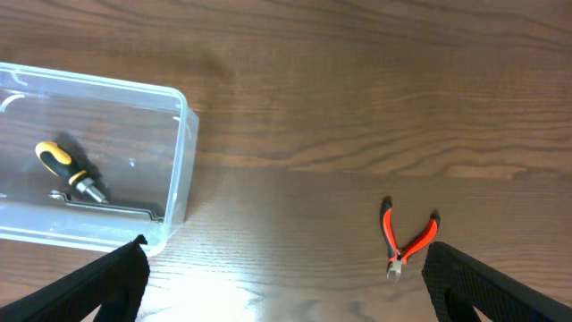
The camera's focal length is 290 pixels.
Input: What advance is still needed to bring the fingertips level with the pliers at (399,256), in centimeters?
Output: Estimated 24.2 centimeters.
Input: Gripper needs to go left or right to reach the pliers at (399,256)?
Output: Easy: right.
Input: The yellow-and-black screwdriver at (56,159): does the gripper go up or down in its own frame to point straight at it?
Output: You'd move down.
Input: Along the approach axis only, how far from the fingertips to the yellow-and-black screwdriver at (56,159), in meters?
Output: It's 0.265 meters.
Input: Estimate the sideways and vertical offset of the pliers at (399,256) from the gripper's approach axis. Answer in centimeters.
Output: It's 16.2 centimeters right and 22.1 centimeters down in the gripper's frame.
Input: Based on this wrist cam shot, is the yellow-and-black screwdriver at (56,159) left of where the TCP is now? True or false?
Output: true
